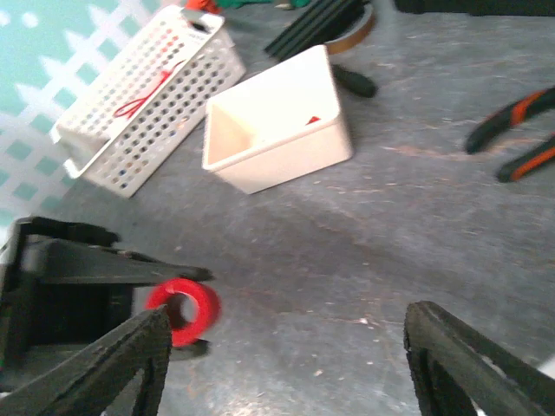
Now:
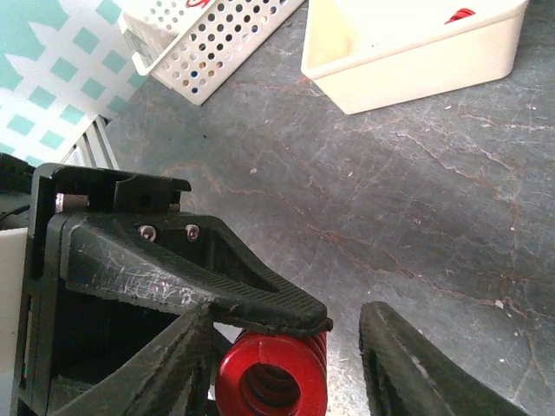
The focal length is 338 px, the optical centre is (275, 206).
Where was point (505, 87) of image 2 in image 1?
[350, 165]
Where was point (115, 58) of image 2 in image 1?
[48, 163]
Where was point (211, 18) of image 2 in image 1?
[134, 128]
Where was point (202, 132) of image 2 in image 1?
[132, 220]
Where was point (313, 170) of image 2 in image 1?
[226, 241]
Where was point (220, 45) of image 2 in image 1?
[144, 147]
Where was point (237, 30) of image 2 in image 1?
[157, 135]
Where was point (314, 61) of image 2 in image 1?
[214, 157]
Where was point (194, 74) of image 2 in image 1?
[122, 172]
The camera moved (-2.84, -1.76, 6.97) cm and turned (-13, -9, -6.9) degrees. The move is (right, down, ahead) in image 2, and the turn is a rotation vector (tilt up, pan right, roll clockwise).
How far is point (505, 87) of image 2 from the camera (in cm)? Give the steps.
Same point in image 1: (350, 165)
Lens distortion: small
With the camera's turn undone = (350, 165) rotated by (13, 9, 6.9) degrees = (424, 93)
Parallax in x = 424 - 505 = -81 px
Pixels from centre = 424 - 275 = 149 px
Depth = (focal length * move right - pixels from centre * move ahead) / parallax = (338 * (-2.84) - 149 * 6.97) / (-81) = (-959.92 - 1038.53) / (-81) = -1998.45 / (-81) = 24.7 cm
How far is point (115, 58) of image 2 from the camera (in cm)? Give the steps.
Same point in image 1: (48, 163)
Lens distortion: small
With the camera's turn undone = (48, 163) rotated by (13, 9, 6.9) degrees = (118, 65)
Parallax in y = 65 - 58 = 7 px, too small to triangulate
Estimated depth: about 56.7 cm
